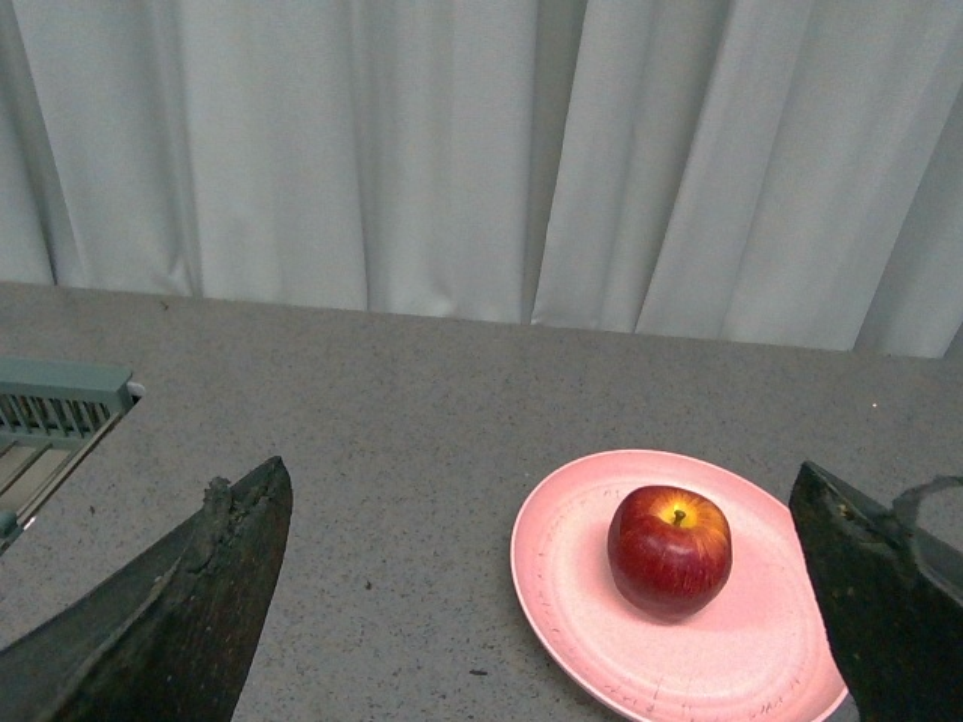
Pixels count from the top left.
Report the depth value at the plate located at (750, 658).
0.372 m.
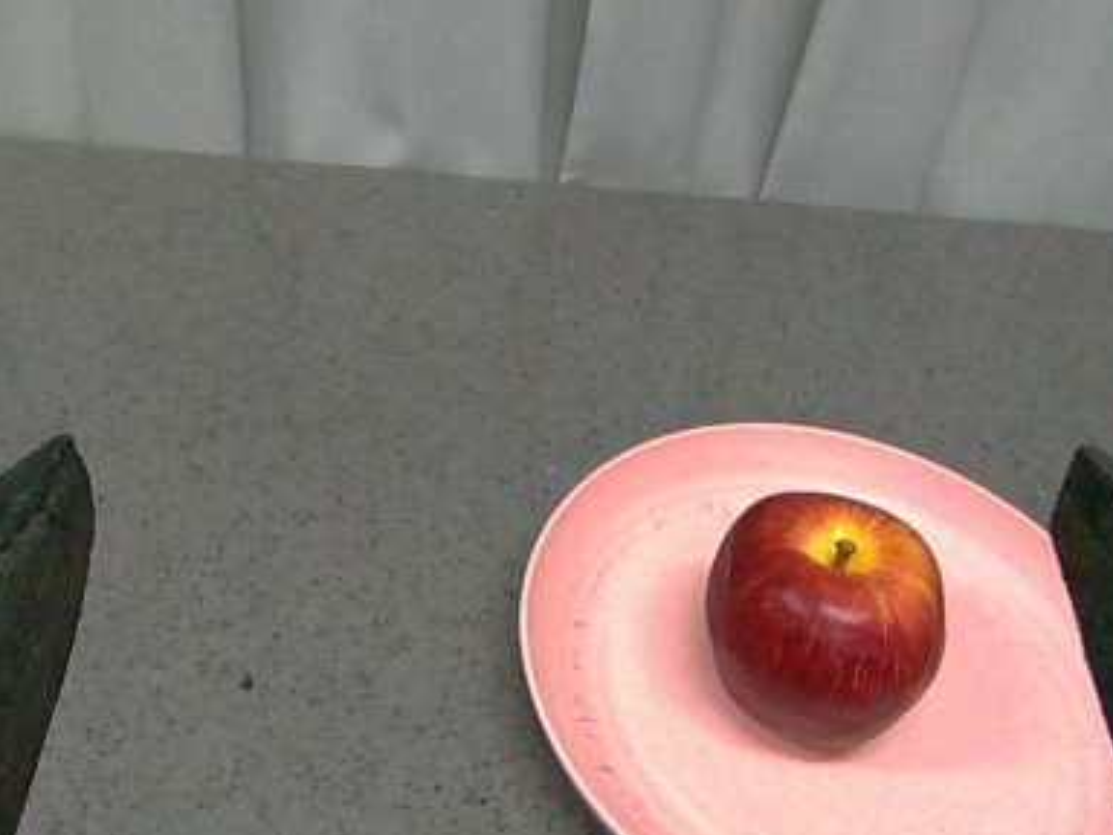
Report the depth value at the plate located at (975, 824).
0.373 m.
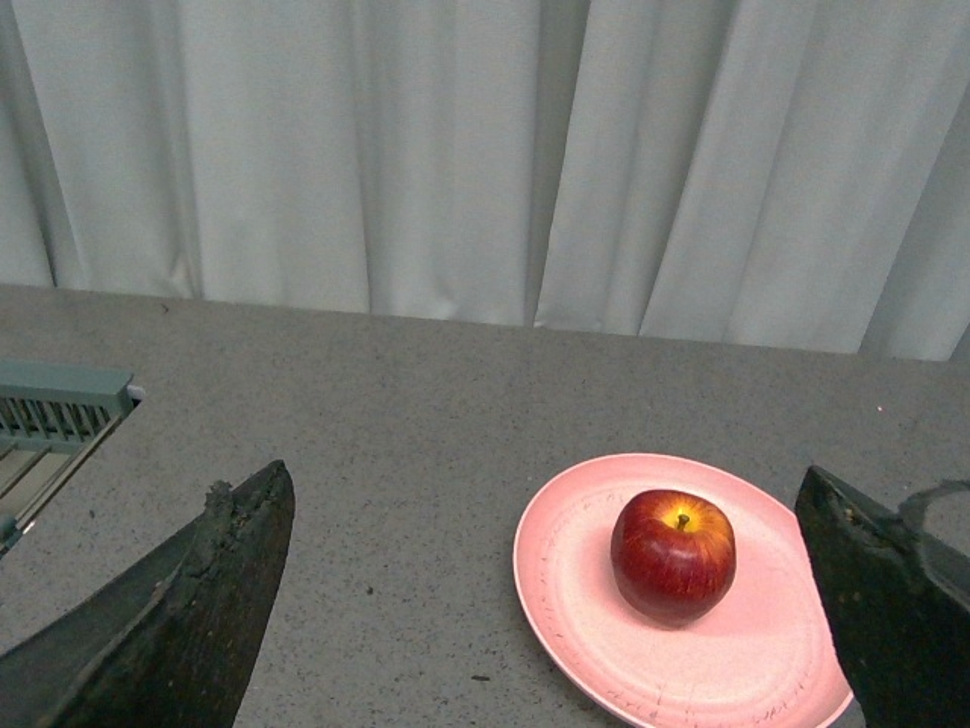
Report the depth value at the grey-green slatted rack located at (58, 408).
0.598 m.
